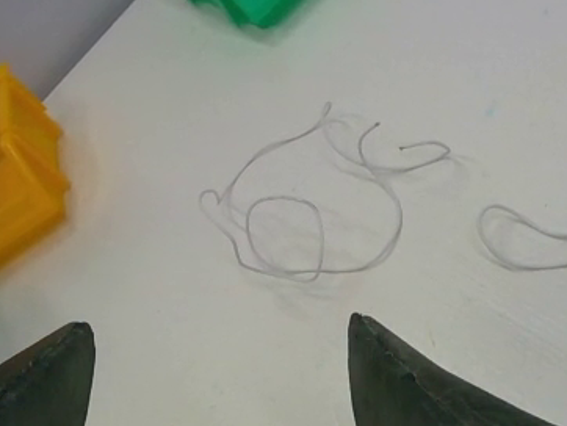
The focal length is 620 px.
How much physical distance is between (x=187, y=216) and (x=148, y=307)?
0.234 ft

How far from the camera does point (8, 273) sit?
50.9 centimetres

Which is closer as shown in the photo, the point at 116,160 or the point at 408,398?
the point at 408,398

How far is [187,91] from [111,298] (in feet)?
0.642

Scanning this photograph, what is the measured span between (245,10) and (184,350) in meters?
0.266

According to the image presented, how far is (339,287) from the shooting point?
337 millimetres

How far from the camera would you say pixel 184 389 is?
1.137 feet

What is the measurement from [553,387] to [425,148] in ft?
0.512

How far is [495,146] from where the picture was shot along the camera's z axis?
34.1 cm

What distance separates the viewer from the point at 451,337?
0.951ft

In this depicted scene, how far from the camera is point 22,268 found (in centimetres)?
50.1

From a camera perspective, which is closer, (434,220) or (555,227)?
(555,227)

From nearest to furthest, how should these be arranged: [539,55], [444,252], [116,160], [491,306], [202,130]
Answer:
[491,306], [444,252], [539,55], [202,130], [116,160]

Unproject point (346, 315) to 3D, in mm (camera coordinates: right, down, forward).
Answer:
(33, 54, 324)

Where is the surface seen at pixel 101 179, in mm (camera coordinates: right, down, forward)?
(-155, -28, 518)

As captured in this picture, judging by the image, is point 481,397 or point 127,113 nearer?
point 481,397

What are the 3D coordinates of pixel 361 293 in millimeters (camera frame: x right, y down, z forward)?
(40, 43, 327)

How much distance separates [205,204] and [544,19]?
238mm

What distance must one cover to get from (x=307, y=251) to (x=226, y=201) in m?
0.086

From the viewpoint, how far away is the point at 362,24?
460mm

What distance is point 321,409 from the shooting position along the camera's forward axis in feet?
0.981

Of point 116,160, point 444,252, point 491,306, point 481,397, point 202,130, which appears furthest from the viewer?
point 116,160

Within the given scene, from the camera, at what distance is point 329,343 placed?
0.319m
